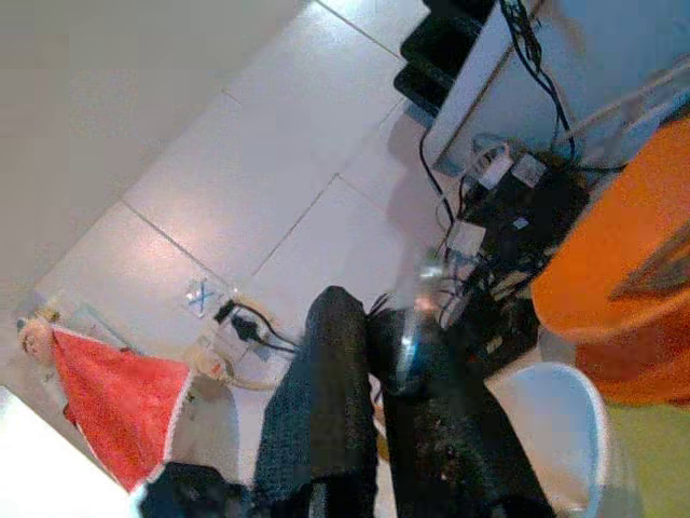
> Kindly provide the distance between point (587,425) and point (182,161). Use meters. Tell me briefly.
Measured point to point, point (587,425) and point (182,161) are 0.810 meters apart.
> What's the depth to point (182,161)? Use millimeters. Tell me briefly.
Point (182,161) appears at a camera distance of 839 millimeters.
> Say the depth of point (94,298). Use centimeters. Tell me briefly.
From the viewpoint of this photo, point (94,298) is 79.3 centimeters away.
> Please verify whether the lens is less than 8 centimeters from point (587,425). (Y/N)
N
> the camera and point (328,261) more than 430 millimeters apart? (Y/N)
Y
